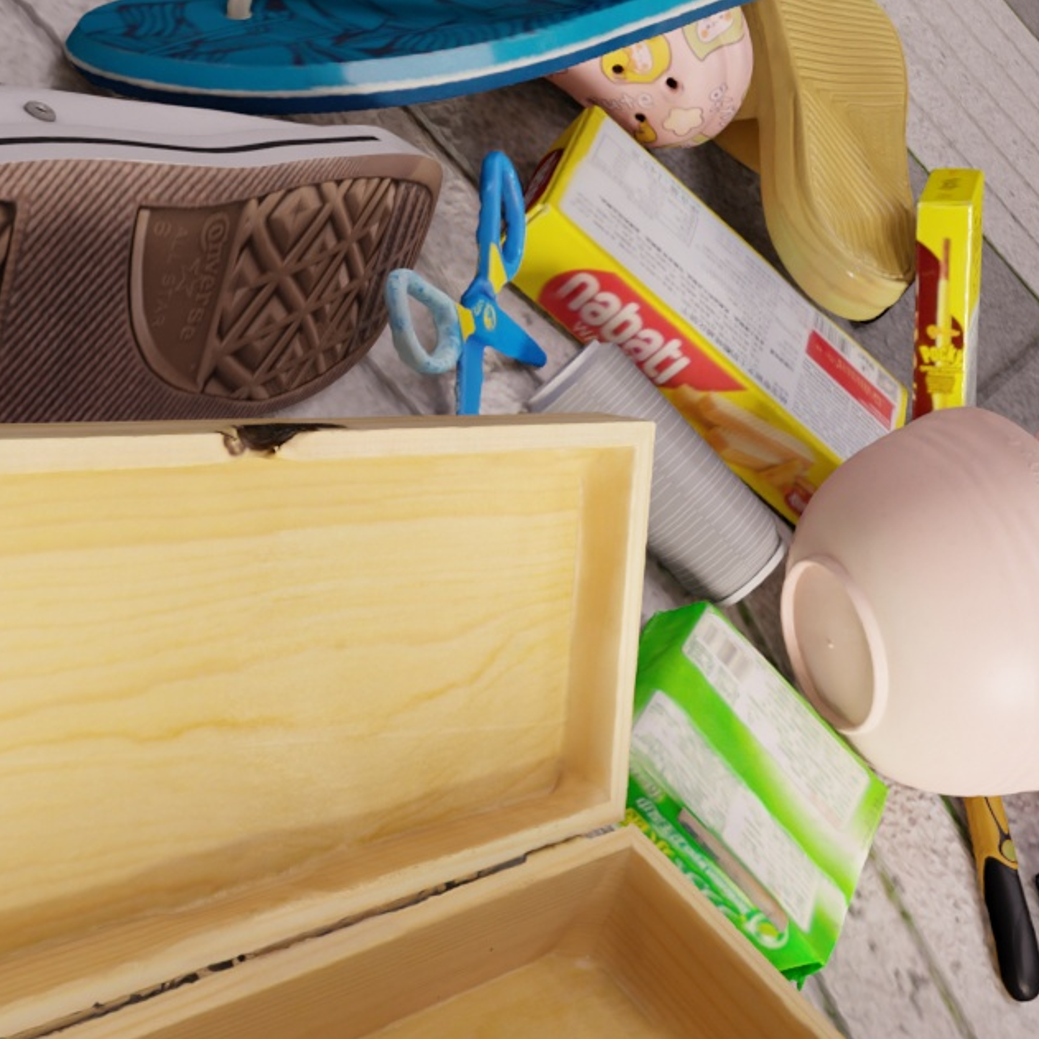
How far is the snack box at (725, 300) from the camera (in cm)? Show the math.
Endpoints: (530, 173), (847, 458)
Physical span ≈ 18.3 cm
Span in the image = √((847 − 530)² + (458 − 173)²) = 426 px
Focal length ≈ 1510 px
Distance from the camera = focal length × physical span ÷ span in the image = 1510 × 18.3 ÷ 426 = 64.9 cm
